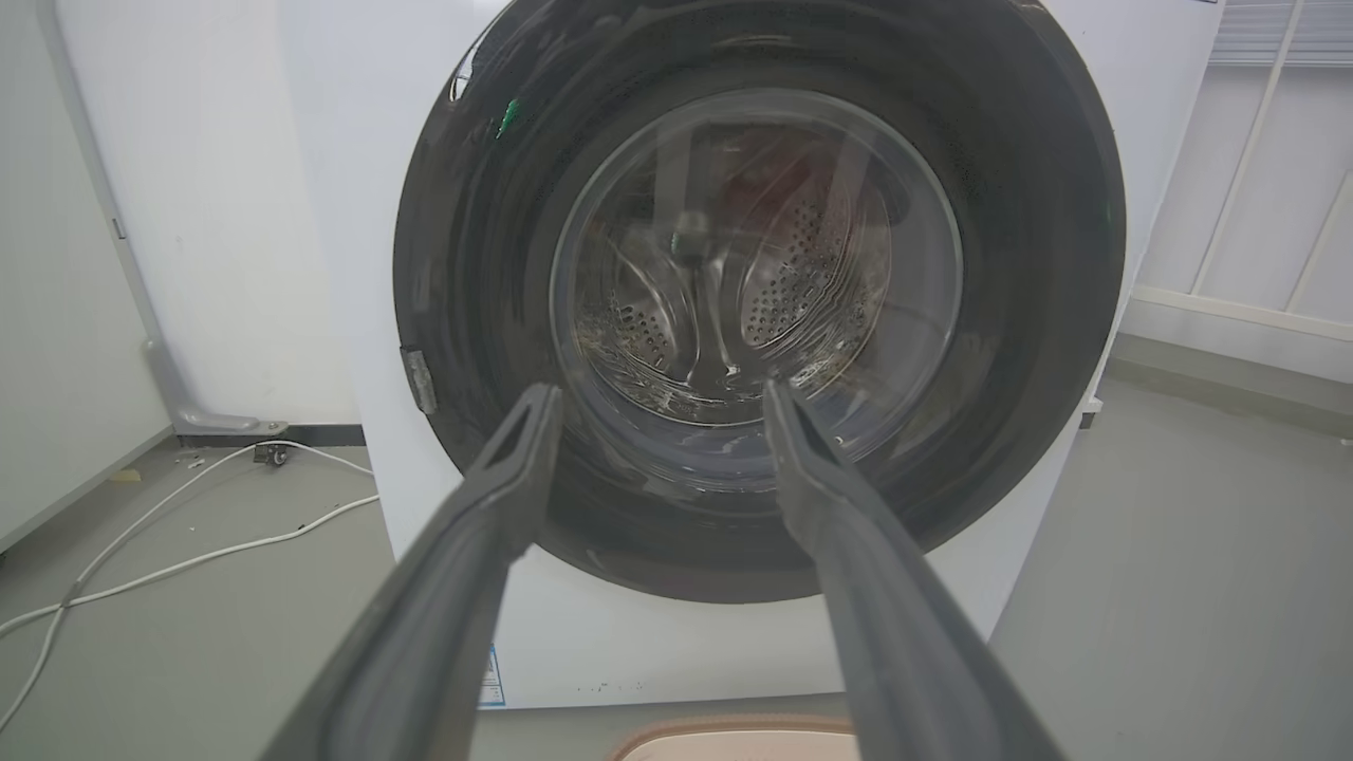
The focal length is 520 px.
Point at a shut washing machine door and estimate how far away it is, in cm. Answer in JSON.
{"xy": [1016, 265], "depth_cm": 35.5}
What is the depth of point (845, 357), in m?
0.47
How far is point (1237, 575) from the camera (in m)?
0.78
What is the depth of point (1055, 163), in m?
0.32
